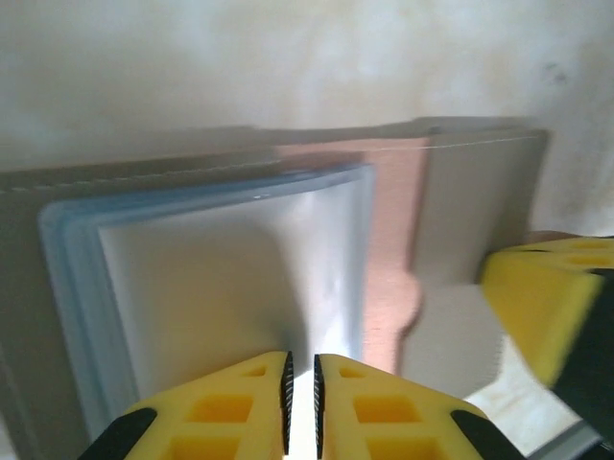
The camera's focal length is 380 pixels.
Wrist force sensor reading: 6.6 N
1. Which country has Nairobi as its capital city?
Kenya
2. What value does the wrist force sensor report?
The wrist force sensor reports 6.6 N.
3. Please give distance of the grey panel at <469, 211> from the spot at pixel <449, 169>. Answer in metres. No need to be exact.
0.02 m
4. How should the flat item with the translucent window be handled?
Grip it gently by the edge
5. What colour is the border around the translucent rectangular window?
Pale blue
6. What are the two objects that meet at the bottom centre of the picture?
The gripper's fingers
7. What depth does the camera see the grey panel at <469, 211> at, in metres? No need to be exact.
0.13 m
